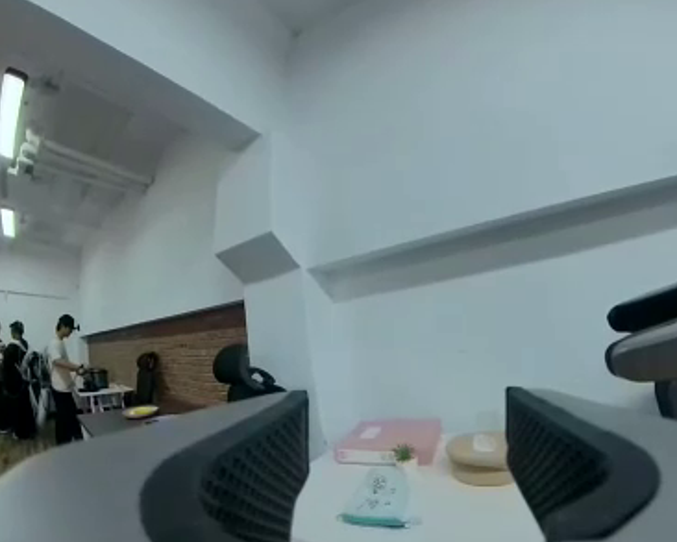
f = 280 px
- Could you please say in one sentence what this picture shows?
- A robot gripper's view of a white table holding a few small items, with people and office chairs in a large white room to the left.
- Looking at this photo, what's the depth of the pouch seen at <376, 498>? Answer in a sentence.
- It's roughly 571 mm from the lens.
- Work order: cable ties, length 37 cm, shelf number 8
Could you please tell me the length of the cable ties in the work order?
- 37 cm
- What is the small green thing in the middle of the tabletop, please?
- A small potted plant
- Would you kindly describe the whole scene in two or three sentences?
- Two dark gripper fingers frame a white table with a pink binder-like object, a small plant, a pale teal pouch-like item and a tan rounded object. Behind it are plain white walls with a recessed ledge. To the left, the room opens up to a brick wall section, black chairs, ceiling lights and people standing near a table.
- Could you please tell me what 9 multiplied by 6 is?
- 54
